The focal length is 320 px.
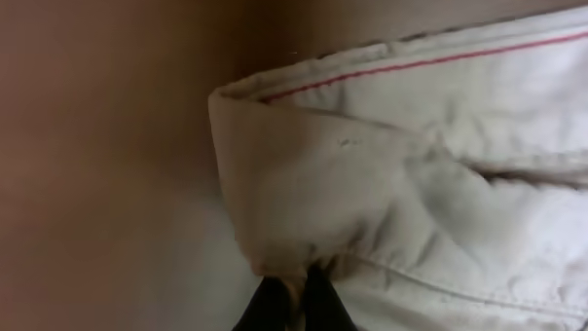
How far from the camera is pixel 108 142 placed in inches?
3.72

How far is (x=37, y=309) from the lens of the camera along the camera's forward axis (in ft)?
0.385

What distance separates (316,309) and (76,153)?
0.277ft

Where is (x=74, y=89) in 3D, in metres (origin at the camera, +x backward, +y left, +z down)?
(-0.090, 0.062, -0.022)

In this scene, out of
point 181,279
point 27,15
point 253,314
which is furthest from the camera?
point 181,279

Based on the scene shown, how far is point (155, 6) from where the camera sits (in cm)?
8.2

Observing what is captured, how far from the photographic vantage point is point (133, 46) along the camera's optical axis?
0.280 feet

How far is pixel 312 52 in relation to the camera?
0.084 metres

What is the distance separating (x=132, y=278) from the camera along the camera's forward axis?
0.110m

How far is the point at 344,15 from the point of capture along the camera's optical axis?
0.260 feet

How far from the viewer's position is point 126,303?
11.3 cm

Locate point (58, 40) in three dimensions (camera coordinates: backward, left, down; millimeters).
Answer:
(-86, 64, -34)

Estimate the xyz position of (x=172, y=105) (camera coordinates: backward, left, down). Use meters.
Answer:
(-0.090, 0.034, -0.017)

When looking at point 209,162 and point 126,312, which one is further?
point 126,312

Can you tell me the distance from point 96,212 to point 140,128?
34 millimetres

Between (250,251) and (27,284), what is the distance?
0.084 meters

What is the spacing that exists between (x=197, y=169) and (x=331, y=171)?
0.042 metres

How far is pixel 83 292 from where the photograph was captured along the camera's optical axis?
0.113 metres

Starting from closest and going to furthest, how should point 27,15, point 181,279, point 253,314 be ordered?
point 253,314 → point 27,15 → point 181,279

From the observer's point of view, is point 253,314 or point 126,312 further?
point 126,312

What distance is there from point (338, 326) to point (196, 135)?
0.206 feet

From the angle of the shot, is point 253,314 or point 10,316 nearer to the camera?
point 253,314

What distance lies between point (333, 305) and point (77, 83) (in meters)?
0.090
